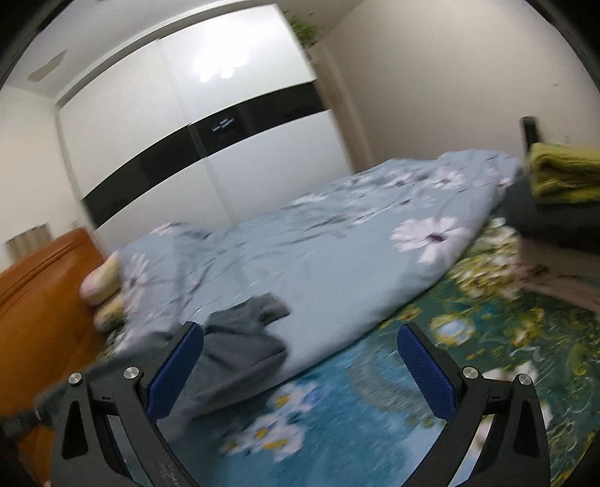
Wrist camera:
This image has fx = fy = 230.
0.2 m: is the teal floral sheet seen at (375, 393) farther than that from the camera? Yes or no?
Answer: yes
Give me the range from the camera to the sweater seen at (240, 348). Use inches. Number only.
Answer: 15.0
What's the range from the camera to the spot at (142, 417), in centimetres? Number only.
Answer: 4.4
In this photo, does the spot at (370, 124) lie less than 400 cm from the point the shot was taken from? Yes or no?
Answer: yes
